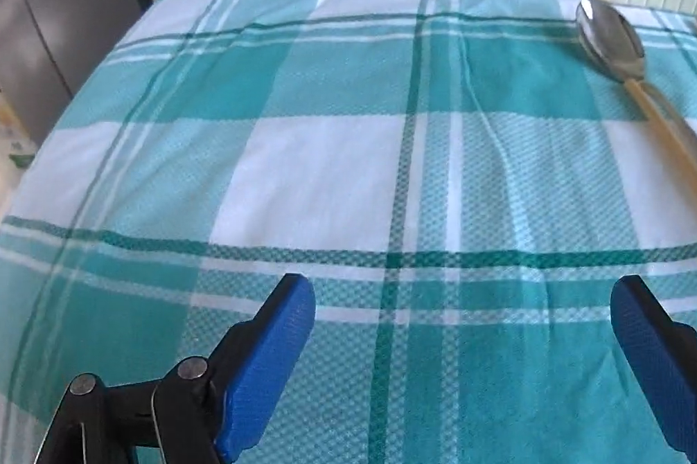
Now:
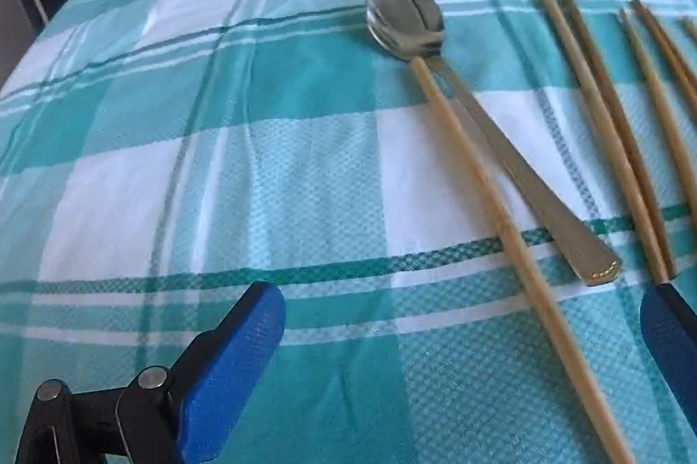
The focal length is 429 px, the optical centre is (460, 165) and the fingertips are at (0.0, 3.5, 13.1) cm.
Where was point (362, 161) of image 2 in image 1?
[603, 164]
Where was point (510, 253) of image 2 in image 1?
out of view
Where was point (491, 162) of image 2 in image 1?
out of view
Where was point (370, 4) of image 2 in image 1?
[581, 22]
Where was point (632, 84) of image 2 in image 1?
out of view
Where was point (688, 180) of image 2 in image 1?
out of view
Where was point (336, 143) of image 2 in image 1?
[575, 145]
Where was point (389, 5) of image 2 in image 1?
[603, 28]
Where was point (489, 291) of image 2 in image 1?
out of view
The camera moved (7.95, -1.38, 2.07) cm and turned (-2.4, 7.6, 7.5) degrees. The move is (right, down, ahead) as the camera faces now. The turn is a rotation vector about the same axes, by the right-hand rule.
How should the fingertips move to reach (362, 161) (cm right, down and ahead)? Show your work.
In image 1: (603, 164)
Lens distortion: small
Without the rotation = (603, 164) rotated by (2.4, -7.6, -7.5) degrees = (540, 132)
Disparity in x = 540 - 362 = 178 px
Pixels from centre = 540 - 460 = 80 px
Depth = (focal length × move right - pixels from centre × move ahead) / disparity = (429 × 7.95 - 80 × 2.07) / 178 = (3410.55 - 165.6) / 178 = 3244.95 / 178 = 18.2 cm
Right of the camera = (x - centre x) × depth / focal length = (362 - 460) × 18.2 / 429 = -4.2 cm
Down from the camera = (y - centre y) × depth / focal length = (161 - 165) × 18.2 / 429 = -0.2 cm
From the fingertips = (right, down, depth) - fingertips = (-4.2, -0.2, 18.2) - (0.0, 3.5, 13.1) = (-4.2, -3.7, 5.1) cm
Between the fingers? no
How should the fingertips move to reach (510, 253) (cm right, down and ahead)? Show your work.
In image 1: out of view, so can't triangulate
Depth ≈ 14.6 cm
Right of the camera = (x - centre x) × depth / focal length = (510 - 460) × 14.6 / 429 = 1.7 cm
Down from the camera = (y - centre y) × depth / focal length = (253 - 165) × 14.6 / 429 = 3.0 cm
From the fingertips = (right, down, depth) - fingertips = (1.7, 3.0, 14.6) - (0.0, 3.5, 13.1) = (1.7, -0.5, 1.5) cm
Between the fingers? no
